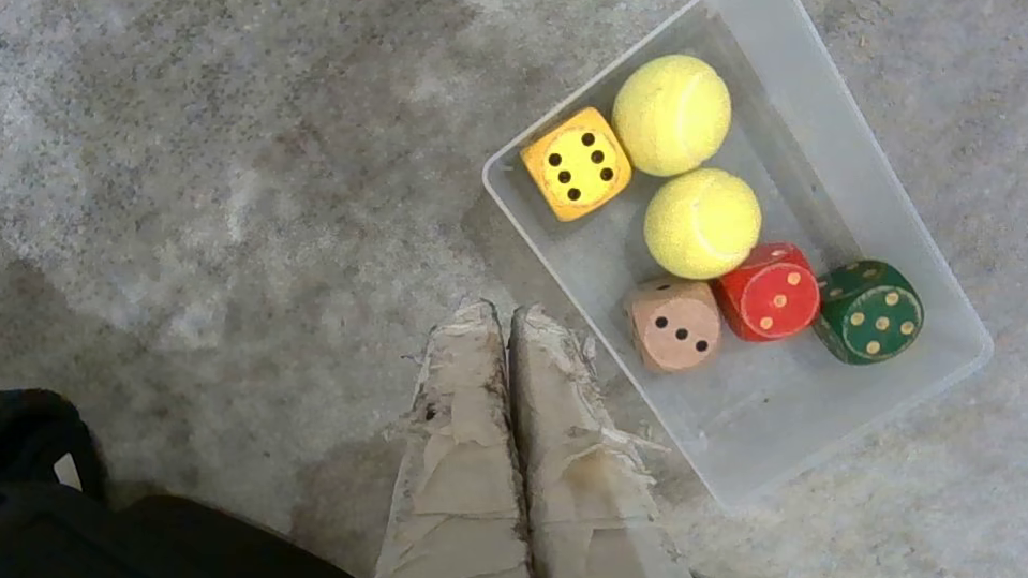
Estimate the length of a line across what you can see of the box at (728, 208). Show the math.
Real size ≈ 26.2 cm
Opposite edges: (618, 60), (883, 418)
Size in pixels = √((883 - 618)² + (418 - 60)²) = 445 px
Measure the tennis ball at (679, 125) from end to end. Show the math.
Real size ≈ 6.0 cm
Opposite edges: (645, 63), (700, 163)
Size in pixels = √((700 - 645)² + (163 - 63)²) = 114 px
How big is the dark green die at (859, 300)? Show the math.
Real size ≈ 6.1 cm
Opposite edges: (843, 267), (888, 358)
Size in pixels = √((888 - 843)² + (358 - 267)²) = 102 px
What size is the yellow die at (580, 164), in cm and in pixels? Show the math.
Real size ≈ 4.8 cm
Opposite edges: (540, 189), (617, 142)
Size in pixels = √((617 - 540)² + (189 - 142)²) = 90 px
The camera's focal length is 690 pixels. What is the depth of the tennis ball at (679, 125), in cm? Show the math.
Depth = focal length · real size / size in pixels = 690 · 6.0 / 114 = 36.3 cm
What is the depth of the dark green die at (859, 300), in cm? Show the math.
Depth = focal length · real size / size in pixels = 690 · 6.1 / 102 = 41.3 cm
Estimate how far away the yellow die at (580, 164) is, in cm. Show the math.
Depth = focal length · real size / size in pixels = 690 · 4.8 / 90 = 36.8 cm
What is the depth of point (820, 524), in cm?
50.8
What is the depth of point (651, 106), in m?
0.36
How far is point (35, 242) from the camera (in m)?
0.47
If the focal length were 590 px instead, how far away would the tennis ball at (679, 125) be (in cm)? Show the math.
Depth = focal length · real size / size in pixels = 590 · 6.0 / 114 = 31.1 cm
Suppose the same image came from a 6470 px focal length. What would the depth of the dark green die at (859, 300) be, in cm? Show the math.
Depth = focal length · real size / size in pixels = 6470 · 6.1 / 102 = 386.9 cm
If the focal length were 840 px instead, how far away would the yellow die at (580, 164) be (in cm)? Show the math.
Depth = focal length · real size / size in pixels = 840 · 4.8 / 90 = 44.8 cm
